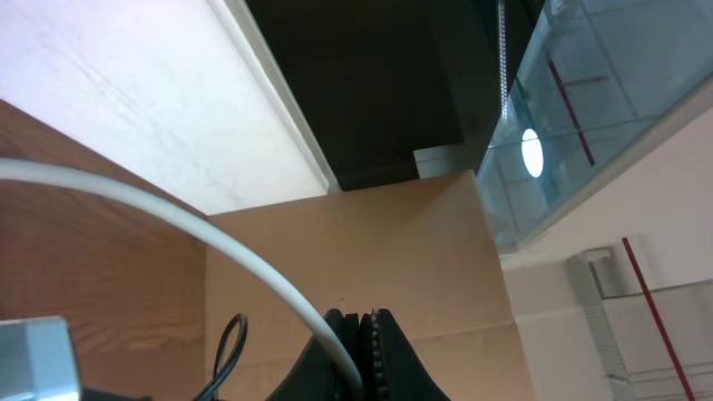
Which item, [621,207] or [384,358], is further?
[621,207]

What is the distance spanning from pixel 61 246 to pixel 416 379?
27.69 inches

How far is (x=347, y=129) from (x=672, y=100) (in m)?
0.85

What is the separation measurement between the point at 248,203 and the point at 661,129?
118.7 cm

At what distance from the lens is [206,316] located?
0.95 meters

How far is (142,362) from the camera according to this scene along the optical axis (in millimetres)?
695

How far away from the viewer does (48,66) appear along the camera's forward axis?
475 millimetres

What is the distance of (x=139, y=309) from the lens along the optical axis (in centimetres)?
71.3

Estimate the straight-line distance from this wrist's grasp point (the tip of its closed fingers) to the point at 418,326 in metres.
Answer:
0.84

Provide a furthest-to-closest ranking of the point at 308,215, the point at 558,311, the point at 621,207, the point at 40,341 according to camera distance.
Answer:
1. the point at 558,311
2. the point at 621,207
3. the point at 308,215
4. the point at 40,341

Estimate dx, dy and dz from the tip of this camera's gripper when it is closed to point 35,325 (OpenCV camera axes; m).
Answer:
(-0.123, 0.014, 0.042)

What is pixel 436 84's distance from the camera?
73.2 centimetres

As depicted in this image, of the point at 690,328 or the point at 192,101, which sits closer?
the point at 192,101

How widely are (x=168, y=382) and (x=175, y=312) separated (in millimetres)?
145

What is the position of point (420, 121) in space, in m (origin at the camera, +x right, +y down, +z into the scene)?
(0.143, -0.185, 0.848)

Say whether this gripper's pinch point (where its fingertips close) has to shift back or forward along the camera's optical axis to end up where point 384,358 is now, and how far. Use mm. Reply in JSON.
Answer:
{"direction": "back", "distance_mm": 28}

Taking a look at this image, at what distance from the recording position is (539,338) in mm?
2974

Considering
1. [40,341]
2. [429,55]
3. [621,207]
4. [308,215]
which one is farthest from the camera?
[621,207]

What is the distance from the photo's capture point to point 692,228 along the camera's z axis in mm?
2210

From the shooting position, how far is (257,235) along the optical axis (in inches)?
39.91

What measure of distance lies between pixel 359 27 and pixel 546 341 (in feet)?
10.43

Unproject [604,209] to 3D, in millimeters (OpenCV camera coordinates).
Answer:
(1243, 46, 1821)

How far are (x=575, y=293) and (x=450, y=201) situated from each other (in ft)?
8.97

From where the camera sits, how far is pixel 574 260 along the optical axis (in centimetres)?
310.4

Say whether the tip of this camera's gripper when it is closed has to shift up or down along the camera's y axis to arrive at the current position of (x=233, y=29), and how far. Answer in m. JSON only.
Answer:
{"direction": "up", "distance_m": 0.259}

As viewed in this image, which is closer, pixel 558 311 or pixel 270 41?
pixel 270 41

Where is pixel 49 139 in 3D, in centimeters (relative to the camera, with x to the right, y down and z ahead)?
(-50.1, -9.9, 58.0)
